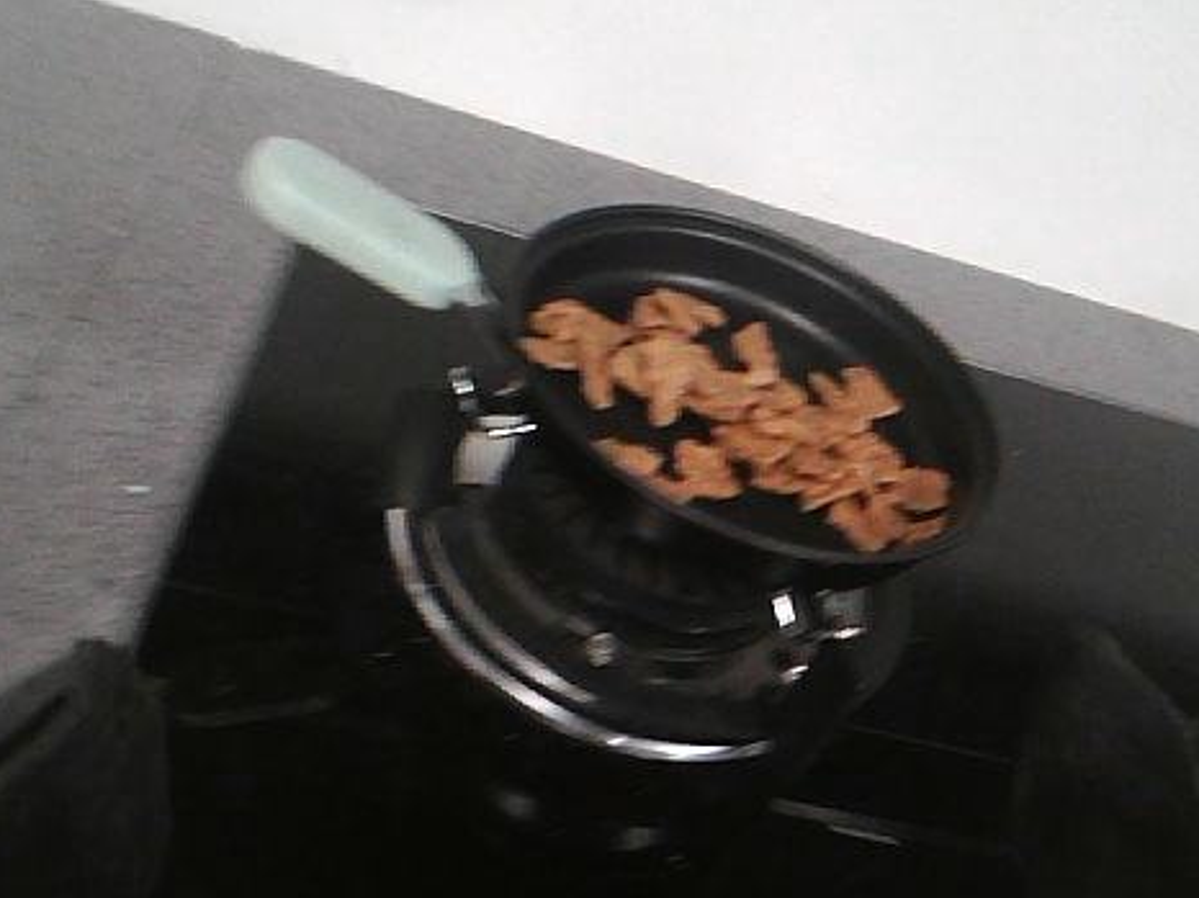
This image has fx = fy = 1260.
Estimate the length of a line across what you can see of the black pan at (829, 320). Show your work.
Real span ≈ 22.7 cm
Edges: (263, 144), (984, 504)
Apparent span = sqrt((984 - 263)^2 + (504 - 144)^2) = 806 px
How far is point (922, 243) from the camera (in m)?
0.675
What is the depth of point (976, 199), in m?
0.656
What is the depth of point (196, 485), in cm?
39.9
